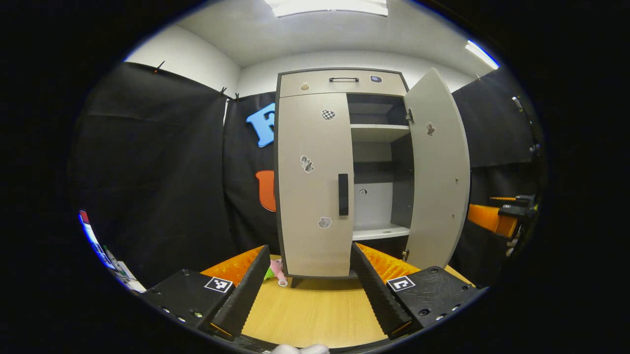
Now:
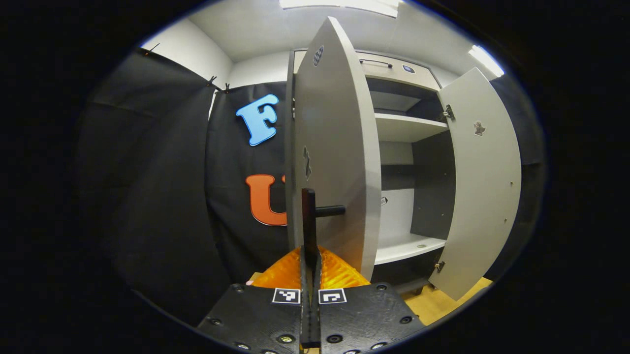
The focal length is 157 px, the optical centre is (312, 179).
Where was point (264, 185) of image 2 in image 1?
[270, 179]
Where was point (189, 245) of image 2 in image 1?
[208, 227]
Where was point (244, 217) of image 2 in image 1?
[253, 205]
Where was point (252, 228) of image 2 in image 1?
[259, 214]
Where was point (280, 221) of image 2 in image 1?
hidden
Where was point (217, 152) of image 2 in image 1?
[232, 153]
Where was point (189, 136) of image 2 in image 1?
[208, 140]
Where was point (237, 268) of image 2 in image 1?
[246, 248]
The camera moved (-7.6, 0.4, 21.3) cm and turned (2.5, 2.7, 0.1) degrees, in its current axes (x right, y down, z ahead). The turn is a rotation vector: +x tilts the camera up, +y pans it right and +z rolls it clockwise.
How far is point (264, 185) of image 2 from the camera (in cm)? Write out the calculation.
In image 1: (270, 179)
Lens distortion: small
Without the rotation = (270, 179) rotated by (-2.5, -2.7, -0.1) degrees = (262, 186)
Shift in x = 262 - 264 = -2 px, too small to triangulate
Estimated depth: about 78.7 cm
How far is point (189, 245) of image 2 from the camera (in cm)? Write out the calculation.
In image 1: (208, 227)
Lens distortion: too large to triangulate
Estimated depth: about 56.6 cm
